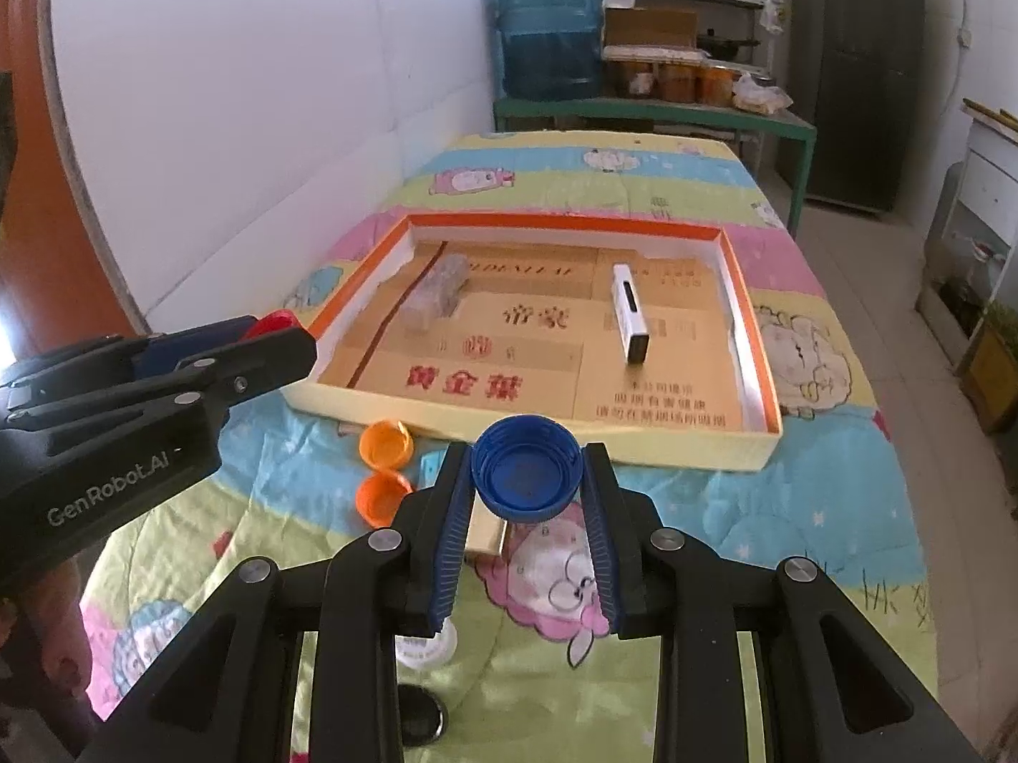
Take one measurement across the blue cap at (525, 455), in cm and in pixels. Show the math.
Actual size ≈ 3.0 cm
Endpoints: (520, 415), (535, 523)
Size in pixels = √((535 − 520)² + (523 − 415)²) = 109 px
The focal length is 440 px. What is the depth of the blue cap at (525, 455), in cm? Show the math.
Depth = focal length × actual size ÷ size in pixels = 440 × 3.0 ÷ 109 = 12.1 cm
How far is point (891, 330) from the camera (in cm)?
105.6
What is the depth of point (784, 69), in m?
1.570
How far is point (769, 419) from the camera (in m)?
0.211
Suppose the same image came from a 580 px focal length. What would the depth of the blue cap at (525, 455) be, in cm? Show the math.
Depth = focal length × actual size ÷ size in pixels = 580 × 3.0 ÷ 109 = 16.0 cm
